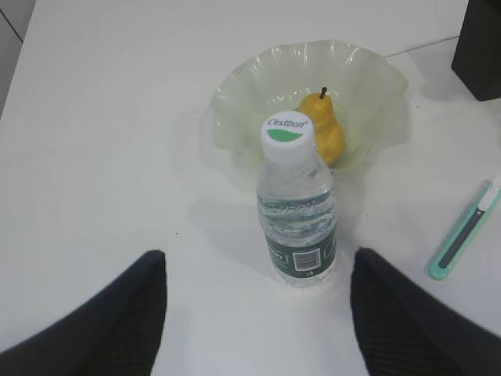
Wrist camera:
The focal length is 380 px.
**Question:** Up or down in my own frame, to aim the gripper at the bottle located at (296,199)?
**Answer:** down

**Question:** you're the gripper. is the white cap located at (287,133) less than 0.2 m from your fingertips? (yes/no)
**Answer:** Yes

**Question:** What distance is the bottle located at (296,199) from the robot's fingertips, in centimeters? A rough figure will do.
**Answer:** 14

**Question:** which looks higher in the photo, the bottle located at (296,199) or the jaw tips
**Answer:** The bottle located at (296,199)

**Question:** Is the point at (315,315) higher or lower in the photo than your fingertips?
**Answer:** Lower

